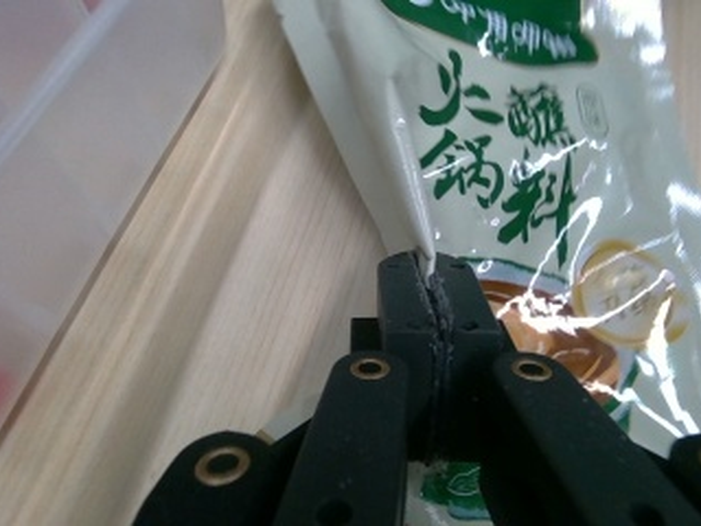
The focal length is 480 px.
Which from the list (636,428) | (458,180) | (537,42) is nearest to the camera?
(636,428)

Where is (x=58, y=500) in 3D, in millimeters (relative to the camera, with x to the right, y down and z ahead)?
(-60, 49, 100)

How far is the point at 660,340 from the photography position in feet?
0.30

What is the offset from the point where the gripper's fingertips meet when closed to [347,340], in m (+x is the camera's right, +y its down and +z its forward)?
(-0.017, 0.011, 0.001)

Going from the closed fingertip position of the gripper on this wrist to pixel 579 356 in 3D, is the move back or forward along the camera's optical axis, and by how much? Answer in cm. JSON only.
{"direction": "back", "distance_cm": 2.1}

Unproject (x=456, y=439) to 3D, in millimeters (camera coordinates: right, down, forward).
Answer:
(18, 30, 79)

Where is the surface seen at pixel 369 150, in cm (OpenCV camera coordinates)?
(0.5, -2.7, 11.4)

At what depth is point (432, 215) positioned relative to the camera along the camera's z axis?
105 mm

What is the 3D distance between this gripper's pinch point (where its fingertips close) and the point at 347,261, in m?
0.02

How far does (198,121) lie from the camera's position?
143 millimetres

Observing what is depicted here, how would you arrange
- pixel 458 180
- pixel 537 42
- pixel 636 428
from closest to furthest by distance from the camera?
pixel 636 428 < pixel 458 180 < pixel 537 42

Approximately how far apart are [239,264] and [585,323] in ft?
0.27

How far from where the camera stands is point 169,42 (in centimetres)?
11.4

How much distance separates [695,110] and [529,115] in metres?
0.07

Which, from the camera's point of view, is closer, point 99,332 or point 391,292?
point 391,292

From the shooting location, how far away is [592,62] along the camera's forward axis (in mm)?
134

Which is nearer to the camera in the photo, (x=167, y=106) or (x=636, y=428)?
(x=636, y=428)

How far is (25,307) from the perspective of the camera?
0.312 ft

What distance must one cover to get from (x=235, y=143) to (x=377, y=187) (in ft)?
0.17

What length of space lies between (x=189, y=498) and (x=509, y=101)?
112mm

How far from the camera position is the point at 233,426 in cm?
10.7

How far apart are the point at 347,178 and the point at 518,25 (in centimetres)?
6.6

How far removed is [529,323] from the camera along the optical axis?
94mm

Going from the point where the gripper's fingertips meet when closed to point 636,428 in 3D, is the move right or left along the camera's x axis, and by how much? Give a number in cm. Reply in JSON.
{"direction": "right", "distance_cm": 3.8}

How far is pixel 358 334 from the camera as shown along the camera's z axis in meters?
0.09

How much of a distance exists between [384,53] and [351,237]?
1.78 inches
